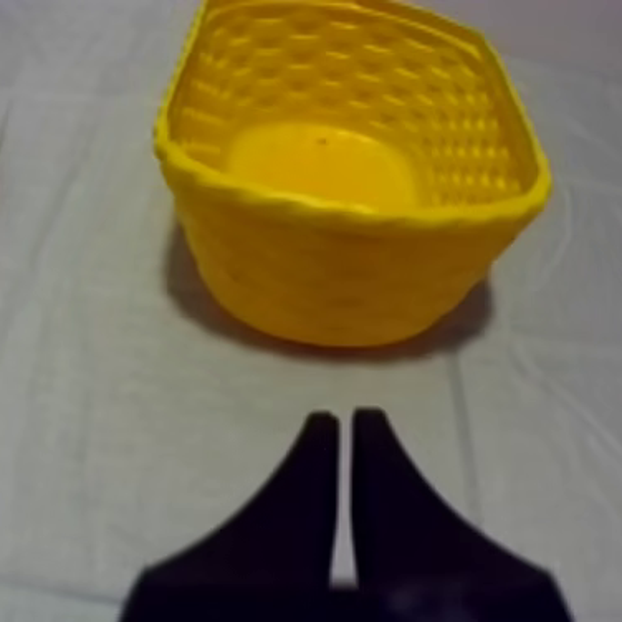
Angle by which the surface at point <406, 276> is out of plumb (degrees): 8°
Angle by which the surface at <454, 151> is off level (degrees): 73°
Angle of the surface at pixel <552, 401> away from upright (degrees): 90°
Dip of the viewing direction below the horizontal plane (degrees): 49°
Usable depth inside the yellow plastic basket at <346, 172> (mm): 104 millimetres
